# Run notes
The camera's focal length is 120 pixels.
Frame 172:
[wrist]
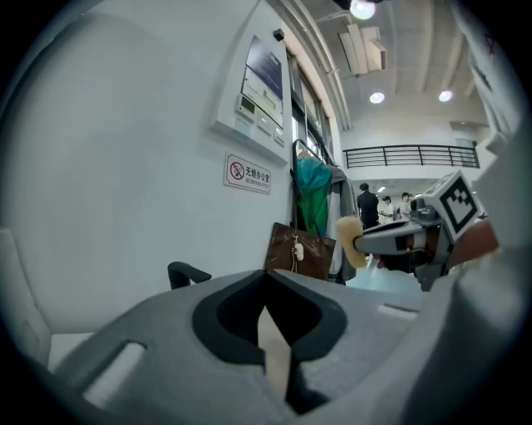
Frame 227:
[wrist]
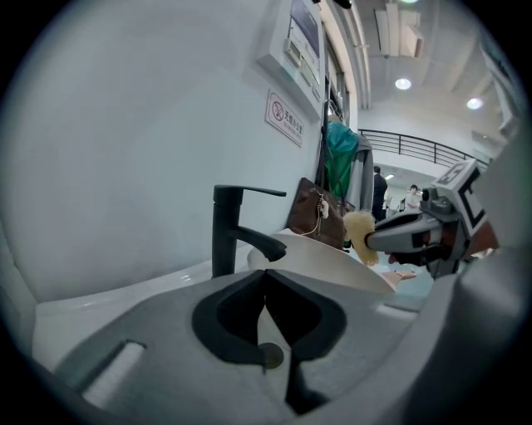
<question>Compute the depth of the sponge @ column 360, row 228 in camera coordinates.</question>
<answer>about 0.155m</answer>
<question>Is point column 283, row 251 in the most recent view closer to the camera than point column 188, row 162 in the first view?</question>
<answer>yes</answer>
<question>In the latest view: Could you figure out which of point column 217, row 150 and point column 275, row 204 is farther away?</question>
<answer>point column 275, row 204</answer>
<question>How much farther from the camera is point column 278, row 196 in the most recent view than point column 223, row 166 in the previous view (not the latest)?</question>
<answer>0.071m</answer>
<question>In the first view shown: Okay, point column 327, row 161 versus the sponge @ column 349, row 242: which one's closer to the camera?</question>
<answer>the sponge @ column 349, row 242</answer>
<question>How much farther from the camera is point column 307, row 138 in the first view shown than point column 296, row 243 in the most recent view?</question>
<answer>1.620m</answer>
